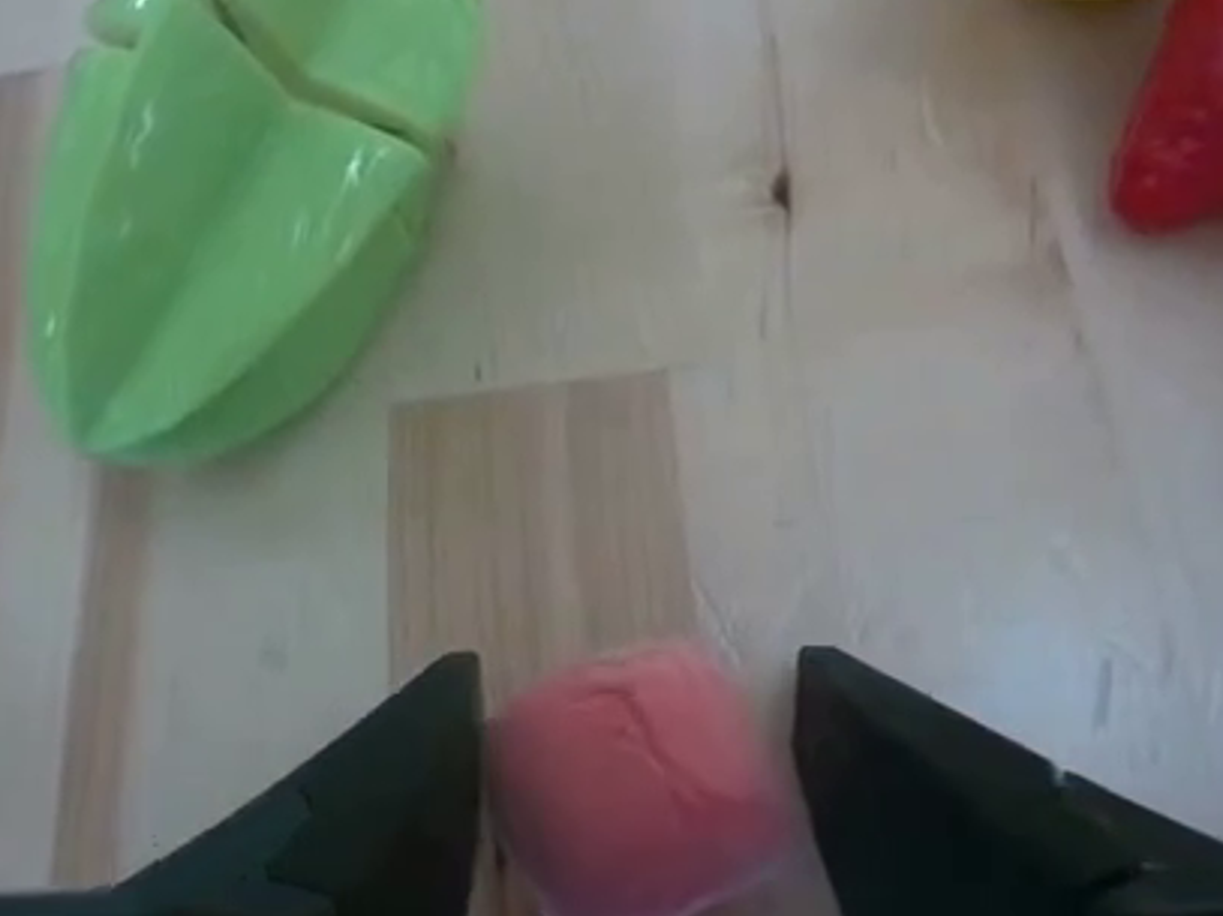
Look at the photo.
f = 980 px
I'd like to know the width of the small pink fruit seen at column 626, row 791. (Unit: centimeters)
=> 2.7 cm
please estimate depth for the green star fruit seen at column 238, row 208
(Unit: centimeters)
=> 11.1 cm
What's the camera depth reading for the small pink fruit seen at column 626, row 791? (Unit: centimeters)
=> 9.1 cm
